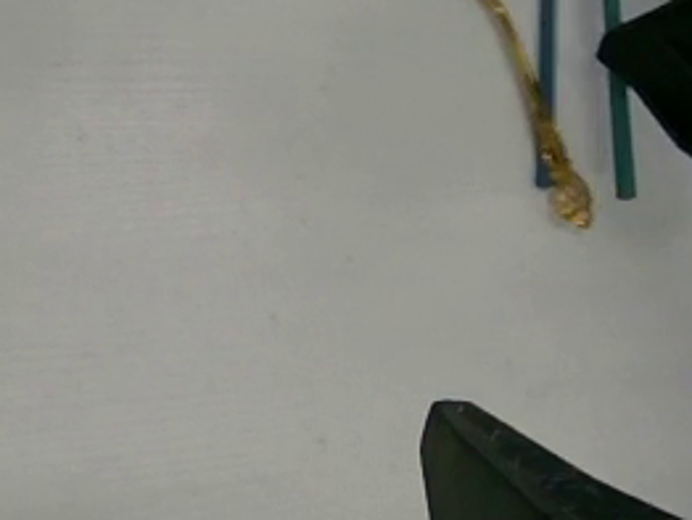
estimated depth of the point at 83,217 (centimetres) = 35.5
the point at 199,204 z-depth (centimetres) = 37.8
estimated 3D distance, the point at 175,357 to the point at 83,217 (centimetres) = 6.2
depth of the point at 175,357 (centimetres) = 37.6
depth at the point at 244,204 (centimetres) = 38.7
